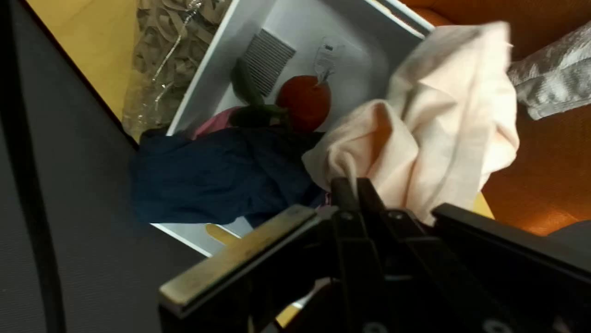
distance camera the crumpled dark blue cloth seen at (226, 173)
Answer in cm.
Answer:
46.6
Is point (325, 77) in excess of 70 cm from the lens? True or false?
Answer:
False
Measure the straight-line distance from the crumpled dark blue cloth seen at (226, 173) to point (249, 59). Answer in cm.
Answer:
16.9
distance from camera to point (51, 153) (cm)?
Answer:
54.4
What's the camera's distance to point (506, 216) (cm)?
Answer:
75.6
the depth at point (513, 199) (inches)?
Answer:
29.7
